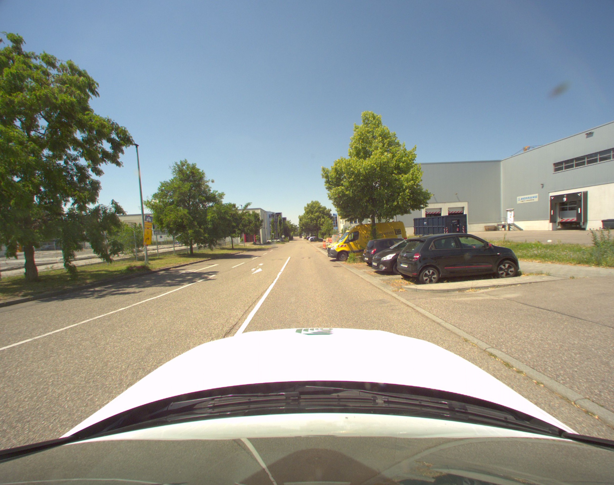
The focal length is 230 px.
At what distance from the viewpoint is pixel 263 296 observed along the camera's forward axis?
22.0 ft

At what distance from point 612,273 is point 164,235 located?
27553 mm

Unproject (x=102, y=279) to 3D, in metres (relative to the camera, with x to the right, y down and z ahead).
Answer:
(-9.66, 1.76, 10.61)

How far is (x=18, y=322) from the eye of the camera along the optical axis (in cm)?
522

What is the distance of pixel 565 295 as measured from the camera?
16.1ft

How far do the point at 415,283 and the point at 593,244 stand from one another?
7265 millimetres

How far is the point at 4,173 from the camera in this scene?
268 inches

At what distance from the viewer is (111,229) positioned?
10.6 m

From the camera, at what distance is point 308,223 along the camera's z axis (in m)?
63.6

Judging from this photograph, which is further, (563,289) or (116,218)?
(116,218)

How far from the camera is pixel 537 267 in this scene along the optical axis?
312 inches

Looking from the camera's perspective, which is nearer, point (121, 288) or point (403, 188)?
point (121, 288)

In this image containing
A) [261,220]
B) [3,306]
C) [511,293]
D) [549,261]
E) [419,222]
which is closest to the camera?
[511,293]

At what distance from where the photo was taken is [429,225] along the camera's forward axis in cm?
2805

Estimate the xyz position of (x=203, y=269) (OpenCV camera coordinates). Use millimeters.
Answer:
(-6944, 1786, 14843)

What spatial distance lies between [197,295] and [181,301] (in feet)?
2.06

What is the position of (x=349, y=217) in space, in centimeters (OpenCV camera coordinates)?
(261, -155, 1551)

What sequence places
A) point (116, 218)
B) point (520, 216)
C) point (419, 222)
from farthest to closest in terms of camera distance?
1. point (520, 216)
2. point (419, 222)
3. point (116, 218)

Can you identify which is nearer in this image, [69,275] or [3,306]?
[3,306]

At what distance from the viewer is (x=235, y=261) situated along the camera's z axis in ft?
64.6

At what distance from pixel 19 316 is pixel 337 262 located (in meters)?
14.0

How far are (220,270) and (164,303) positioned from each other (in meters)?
7.50

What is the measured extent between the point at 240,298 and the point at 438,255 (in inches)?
241
